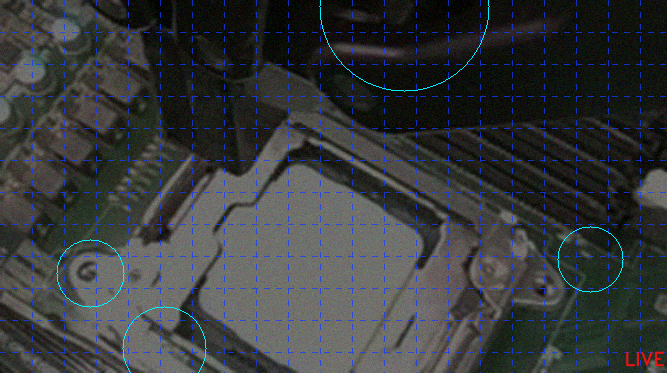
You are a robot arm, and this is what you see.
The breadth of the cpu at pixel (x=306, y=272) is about 4.4 cm.
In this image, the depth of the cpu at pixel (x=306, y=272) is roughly 22.0 cm.
